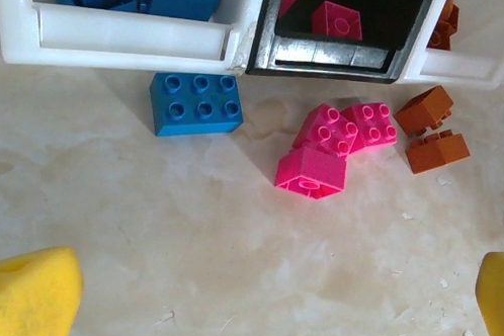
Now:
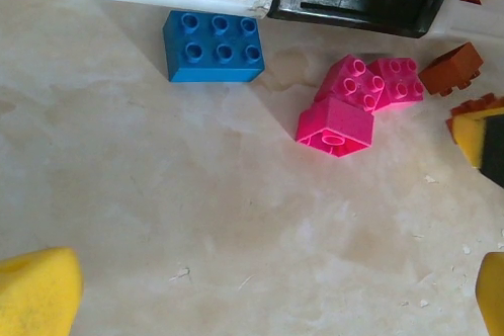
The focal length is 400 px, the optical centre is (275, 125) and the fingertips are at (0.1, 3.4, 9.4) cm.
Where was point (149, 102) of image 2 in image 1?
[137, 156]
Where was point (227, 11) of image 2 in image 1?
[207, 71]
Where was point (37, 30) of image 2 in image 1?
[35, 97]
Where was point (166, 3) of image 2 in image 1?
[151, 67]
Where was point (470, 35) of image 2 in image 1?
[439, 79]
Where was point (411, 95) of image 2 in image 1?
[384, 139]
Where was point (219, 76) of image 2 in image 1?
[201, 130]
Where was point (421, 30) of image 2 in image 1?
[392, 77]
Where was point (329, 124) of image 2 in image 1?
[303, 172]
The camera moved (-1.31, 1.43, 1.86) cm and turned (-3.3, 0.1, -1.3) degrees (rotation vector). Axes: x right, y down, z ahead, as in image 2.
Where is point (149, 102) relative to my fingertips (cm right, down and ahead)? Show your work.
Match in image 1: (137, 156)
Lens distortion: small
Corrected for the turn = (137, 156) rotated by (3.3, -0.1, 1.3) degrees = (136, 130)
Shift in y = 130 - 102 = 28 px
Pixels from centre = 130 - 125 = 5 px
Depth = (focal length × move down - pixels from centre × move ahead) / shift = (400 × 1.43 - 5 × 1.86) / 28 = (572 - 9.3) / 28 = 562.7 / 28 = 20.1 cm
Right of the camera = (x - centre x) × depth / focal length = (149 - 275) × 20.1 / 400 = -6.3 cm
Down from the camera = (y - centre y) × depth / focal length = (102 - 125) × 20.1 / 400 = -1.2 cm
Offset = (right, down, depth) - fingertips = (-6.3, -1.2, 20.1) - (0.1, 3.4, 9.4) = (-6.4, -4.6, 10.7) cm
Would the fingertips close on that exact spot? no
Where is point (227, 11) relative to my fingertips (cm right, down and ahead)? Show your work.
Match in image 1: (207, 71)
Lens distortion: small
Corrected for the turn = (207, 71) rotated by (3.3, -0.1, 1.3) degrees = (207, 46)
Shift in y = 46 - 11 = 35 px
Pixels from centre = 46 - 125 = -79 px
Depth = (focal length × move down - pixels from centre × move ahead) / shift = (400 × 1.43 - (-79) × 1.86) / 35 = (572 - (-146.94)) / 35 = 718.94 / 35 = 20.5 cm
Right of the camera = (x - centre x) × depth / focal length = (227 - 275) × 20.5 / 400 = -2.5 cm
Down from the camera = (y - centre y) × depth / focal length = (11 - 125) × 20.5 / 400 = -5.8 cm
Offset = (right, down, depth) - fingertips = (-2.5, -5.8, 20.5) - (0.1, 3.4, 9.4) = (-2.6, -9.2, 11.1) cm
Would the fingertips close on that exact spot? no
